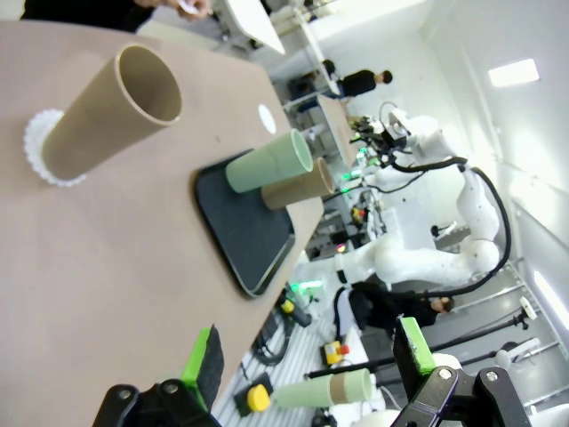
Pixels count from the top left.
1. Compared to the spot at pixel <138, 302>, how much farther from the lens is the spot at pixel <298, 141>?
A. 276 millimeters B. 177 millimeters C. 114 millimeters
A. 276 millimeters
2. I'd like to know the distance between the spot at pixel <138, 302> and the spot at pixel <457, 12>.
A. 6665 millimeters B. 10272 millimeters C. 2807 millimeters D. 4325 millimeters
D. 4325 millimeters
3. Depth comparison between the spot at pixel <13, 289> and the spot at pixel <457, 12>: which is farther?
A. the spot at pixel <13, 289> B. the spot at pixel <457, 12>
B. the spot at pixel <457, 12>
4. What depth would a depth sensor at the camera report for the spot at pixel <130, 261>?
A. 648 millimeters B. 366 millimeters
B. 366 millimeters
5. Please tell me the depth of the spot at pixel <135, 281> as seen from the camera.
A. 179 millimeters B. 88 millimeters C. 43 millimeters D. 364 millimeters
D. 364 millimeters
